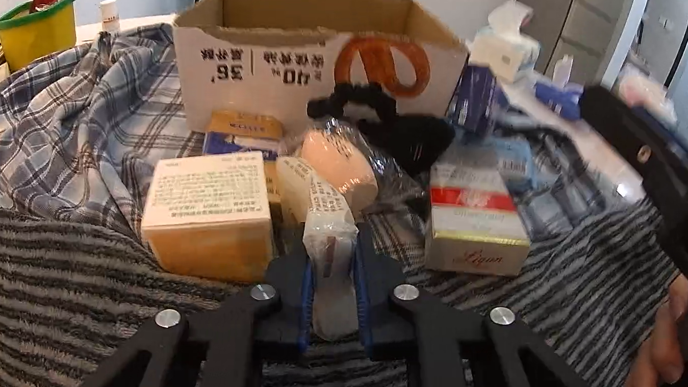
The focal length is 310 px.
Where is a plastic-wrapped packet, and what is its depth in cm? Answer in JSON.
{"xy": [360, 171], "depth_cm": 16.7}
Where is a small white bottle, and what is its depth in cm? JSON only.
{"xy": [110, 23], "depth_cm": 38.0}
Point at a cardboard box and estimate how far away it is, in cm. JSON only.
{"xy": [258, 46], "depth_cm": 19.6}
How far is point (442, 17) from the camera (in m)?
1.635
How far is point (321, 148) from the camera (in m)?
0.178
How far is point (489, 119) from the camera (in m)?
0.222
